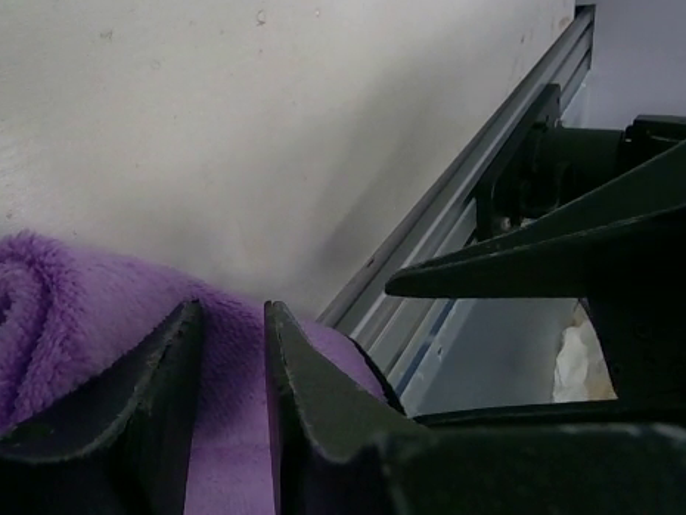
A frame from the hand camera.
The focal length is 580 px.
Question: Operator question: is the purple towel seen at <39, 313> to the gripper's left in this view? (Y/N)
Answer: Y.

